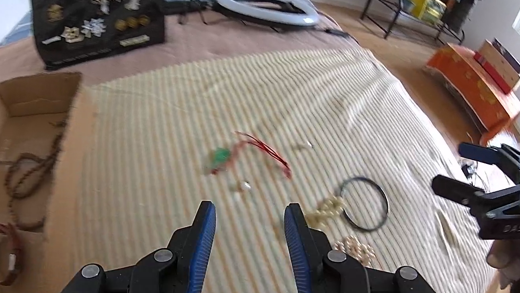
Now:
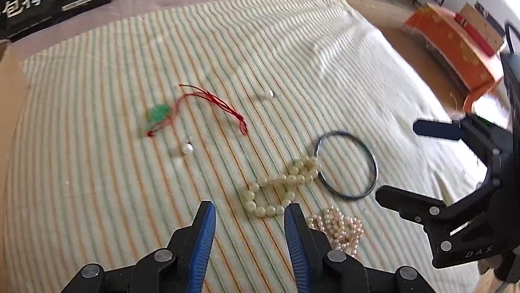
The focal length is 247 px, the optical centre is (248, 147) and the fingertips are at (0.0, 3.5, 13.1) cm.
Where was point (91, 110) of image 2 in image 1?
[161, 145]
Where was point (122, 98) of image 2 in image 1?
[188, 138]
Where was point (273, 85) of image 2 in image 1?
[310, 136]
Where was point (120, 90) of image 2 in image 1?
[186, 131]
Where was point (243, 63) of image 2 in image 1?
[287, 115]
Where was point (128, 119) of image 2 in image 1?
[195, 157]
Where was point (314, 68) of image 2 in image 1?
[343, 121]
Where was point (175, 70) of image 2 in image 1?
[231, 118]
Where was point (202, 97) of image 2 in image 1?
[255, 144]
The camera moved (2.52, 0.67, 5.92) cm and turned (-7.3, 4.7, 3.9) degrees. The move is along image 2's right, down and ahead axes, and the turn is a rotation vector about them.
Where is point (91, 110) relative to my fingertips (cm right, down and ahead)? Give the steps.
Same point in image 1: (161, 145)
Lens distortion: too large to triangulate
Depth ≈ 18.8 cm
Right of the camera ≈ -14.1 cm
Down from the camera ≈ -3.3 cm
Offset = (right, down, depth) - fingertips = (-14.1, -3.3, 18.8) - (0.0, 3.5, 13.1) = (-14.1, -6.8, 5.7) cm
Would closing now pinch that exact spot? no
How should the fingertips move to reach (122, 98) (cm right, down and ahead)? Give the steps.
Same point in image 1: (188, 138)
Lens distortion: too large to triangulate
Depth ≈ 20.1 cm
Right of the camera ≈ -11.4 cm
Down from the camera ≈ -4.4 cm
Offset = (right, down, depth) - fingertips = (-11.4, -4.4, 20.1) - (0.0, 3.5, 13.1) = (-11.4, -7.9, 7.0) cm
Would closing now pinch that exact spot? no
